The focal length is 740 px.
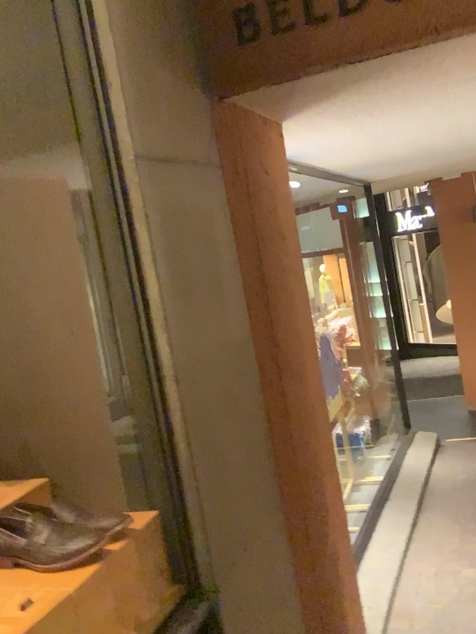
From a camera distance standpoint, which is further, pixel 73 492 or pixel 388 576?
pixel 388 576

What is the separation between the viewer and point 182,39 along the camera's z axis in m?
1.99

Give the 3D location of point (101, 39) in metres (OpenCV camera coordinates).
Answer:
(-0.30, -0.60, 1.59)

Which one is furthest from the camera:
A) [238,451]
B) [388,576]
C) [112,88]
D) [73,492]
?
[388,576]

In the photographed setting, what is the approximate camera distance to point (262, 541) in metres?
2.08

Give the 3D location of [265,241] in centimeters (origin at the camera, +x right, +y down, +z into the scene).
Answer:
(9, -25, 242)

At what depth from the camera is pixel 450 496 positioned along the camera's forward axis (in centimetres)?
505

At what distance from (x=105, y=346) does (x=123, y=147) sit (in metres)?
0.45

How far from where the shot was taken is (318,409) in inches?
100

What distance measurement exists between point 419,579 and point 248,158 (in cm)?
247

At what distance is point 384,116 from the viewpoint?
2973mm

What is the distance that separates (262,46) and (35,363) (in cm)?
104

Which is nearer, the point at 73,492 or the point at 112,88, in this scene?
the point at 112,88

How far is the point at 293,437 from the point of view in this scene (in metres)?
2.34

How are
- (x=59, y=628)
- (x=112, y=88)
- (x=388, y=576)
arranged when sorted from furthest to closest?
1. (x=388, y=576)
2. (x=112, y=88)
3. (x=59, y=628)

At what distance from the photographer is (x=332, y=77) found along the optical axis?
83.2 inches

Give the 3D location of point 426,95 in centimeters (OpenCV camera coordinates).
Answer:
(67, -79, 264)

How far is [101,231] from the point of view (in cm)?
166

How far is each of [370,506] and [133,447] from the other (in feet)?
11.4

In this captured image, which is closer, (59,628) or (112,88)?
(59,628)

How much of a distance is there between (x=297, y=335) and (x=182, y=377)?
32.3 inches

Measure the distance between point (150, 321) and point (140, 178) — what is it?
32 cm

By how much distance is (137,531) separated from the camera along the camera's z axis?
5.30 feet
